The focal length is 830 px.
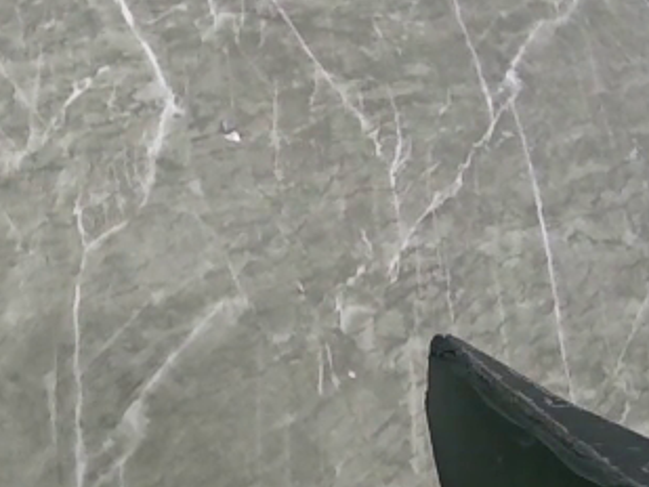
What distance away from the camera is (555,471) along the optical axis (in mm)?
96

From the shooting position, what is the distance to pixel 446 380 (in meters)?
0.141

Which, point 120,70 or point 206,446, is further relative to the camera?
point 120,70

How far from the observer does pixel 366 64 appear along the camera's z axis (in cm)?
56.9

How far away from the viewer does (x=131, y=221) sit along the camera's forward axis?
17.25 inches

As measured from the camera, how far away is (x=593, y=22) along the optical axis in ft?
2.275

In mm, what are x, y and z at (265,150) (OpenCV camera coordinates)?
(-36, -56, 499)

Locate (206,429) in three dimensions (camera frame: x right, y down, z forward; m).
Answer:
(-0.058, 0.091, 0.399)

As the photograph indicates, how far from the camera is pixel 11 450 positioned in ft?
1.171

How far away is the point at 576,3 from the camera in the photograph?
698mm

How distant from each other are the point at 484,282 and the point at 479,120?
0.129 meters

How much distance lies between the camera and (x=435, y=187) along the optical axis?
0.536 meters

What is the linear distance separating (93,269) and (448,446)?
31.2cm

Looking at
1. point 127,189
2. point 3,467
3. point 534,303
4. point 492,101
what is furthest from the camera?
point 492,101

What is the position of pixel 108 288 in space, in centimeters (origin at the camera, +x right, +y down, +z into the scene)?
(-11.2, 2.3, 41.4)

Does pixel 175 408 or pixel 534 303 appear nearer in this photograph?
pixel 175 408

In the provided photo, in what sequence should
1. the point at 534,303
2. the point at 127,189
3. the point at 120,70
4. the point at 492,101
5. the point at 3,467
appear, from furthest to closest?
1. the point at 492,101
2. the point at 534,303
3. the point at 120,70
4. the point at 127,189
5. the point at 3,467

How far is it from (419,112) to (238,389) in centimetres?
24.4

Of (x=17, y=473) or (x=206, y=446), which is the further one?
(x=206, y=446)

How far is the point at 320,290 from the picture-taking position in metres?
0.464

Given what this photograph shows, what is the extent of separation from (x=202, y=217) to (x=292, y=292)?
6.6 centimetres

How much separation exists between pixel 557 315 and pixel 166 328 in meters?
0.246

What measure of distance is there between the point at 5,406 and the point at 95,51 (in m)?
0.227
